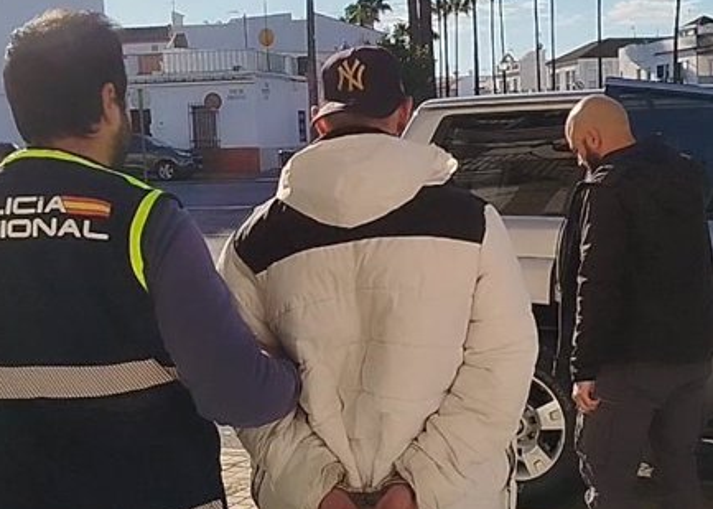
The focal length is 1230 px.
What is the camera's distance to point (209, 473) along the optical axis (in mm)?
2352

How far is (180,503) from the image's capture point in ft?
7.49

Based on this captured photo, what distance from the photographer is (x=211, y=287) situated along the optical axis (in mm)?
2235

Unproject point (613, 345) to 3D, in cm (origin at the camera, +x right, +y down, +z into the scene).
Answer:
(86, 30, 410)

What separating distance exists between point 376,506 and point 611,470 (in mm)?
1883

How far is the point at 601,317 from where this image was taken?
4091mm

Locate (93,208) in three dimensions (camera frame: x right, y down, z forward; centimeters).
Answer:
(-46, -8, 219)

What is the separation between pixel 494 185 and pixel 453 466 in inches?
140

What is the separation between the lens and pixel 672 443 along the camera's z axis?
423 cm

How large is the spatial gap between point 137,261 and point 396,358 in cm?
59

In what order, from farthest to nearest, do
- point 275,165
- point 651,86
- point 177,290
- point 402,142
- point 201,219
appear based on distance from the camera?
point 275,165, point 201,219, point 651,86, point 402,142, point 177,290

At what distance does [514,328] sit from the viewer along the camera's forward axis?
253 cm

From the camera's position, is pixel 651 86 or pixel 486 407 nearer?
pixel 486 407

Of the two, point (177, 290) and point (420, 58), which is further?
point (420, 58)

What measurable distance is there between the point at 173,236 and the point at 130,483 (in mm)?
453

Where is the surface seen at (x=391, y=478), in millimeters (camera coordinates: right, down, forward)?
(71, 458, 2511)

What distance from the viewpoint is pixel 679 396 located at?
13.8ft

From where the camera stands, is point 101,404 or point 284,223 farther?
point 284,223

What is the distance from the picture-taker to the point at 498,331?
2.52 metres

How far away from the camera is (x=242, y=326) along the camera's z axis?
2.29 meters

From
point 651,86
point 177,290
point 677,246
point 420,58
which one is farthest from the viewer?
point 420,58

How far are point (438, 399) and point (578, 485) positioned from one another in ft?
10.9

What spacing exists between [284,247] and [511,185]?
3.43m
